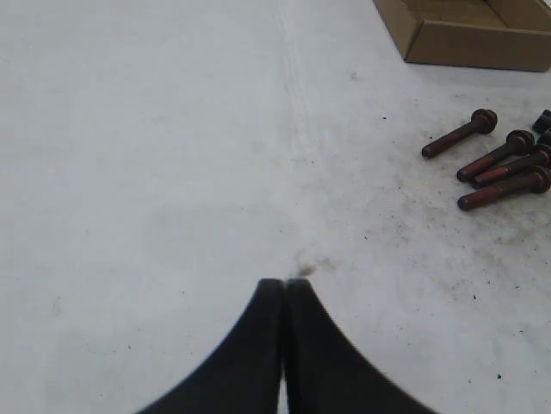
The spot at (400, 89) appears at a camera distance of 14.3 inches.
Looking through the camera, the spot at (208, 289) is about 8.5 inches away.
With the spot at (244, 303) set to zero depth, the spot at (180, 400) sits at -6.0 inches.
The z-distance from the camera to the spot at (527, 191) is 11.9 inches.
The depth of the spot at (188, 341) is 7.8 inches.
